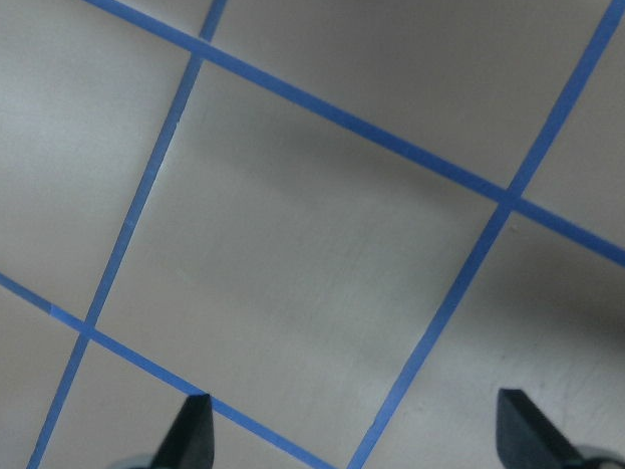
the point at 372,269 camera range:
33.0 centimetres
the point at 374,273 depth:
33.0 centimetres
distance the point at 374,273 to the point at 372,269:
0.3 centimetres
